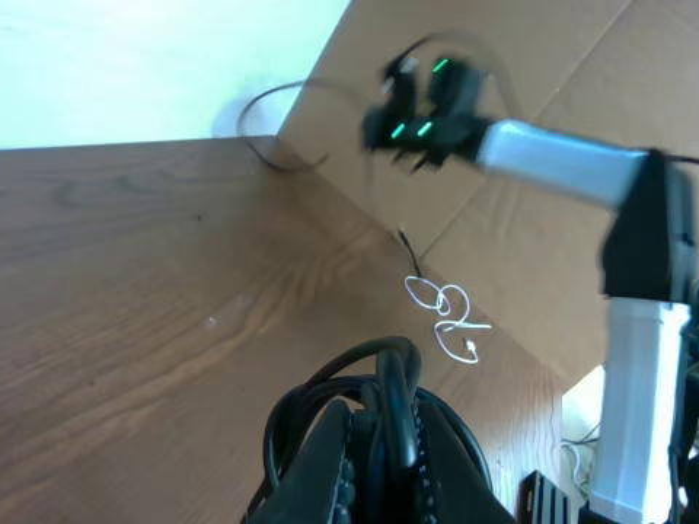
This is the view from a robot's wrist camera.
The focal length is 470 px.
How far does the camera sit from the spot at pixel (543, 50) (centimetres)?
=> 78.5 centimetres
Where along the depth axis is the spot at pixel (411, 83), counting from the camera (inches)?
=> 26.1 inches
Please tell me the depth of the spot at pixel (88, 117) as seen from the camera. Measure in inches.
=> 24.7 inches
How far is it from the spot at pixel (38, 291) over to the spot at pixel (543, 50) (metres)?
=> 0.803 metres
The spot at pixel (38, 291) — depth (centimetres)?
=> 45.2 centimetres
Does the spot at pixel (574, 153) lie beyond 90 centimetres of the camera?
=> No
